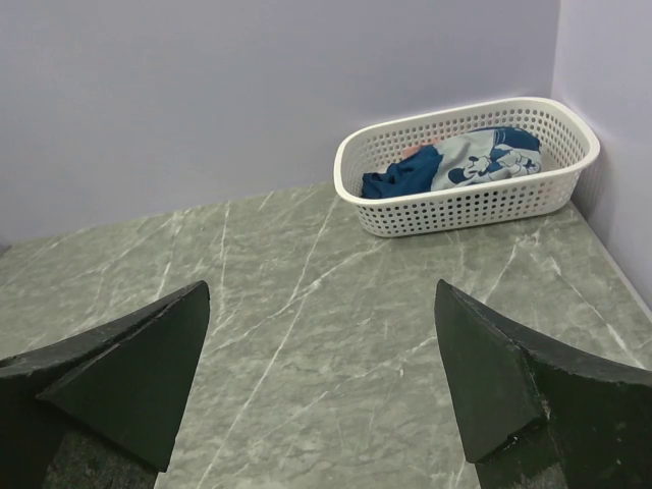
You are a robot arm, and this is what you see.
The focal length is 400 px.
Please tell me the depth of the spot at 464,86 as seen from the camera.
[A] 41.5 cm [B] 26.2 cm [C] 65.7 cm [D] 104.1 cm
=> [C]
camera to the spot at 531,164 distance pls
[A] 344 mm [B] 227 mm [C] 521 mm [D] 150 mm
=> [C]
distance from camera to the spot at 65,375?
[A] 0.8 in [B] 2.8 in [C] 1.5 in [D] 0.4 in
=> [B]
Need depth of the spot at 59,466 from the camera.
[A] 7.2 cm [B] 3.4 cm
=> [A]
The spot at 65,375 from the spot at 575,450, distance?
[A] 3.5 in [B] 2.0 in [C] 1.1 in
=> [A]
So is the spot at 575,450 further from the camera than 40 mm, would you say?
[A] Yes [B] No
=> [A]
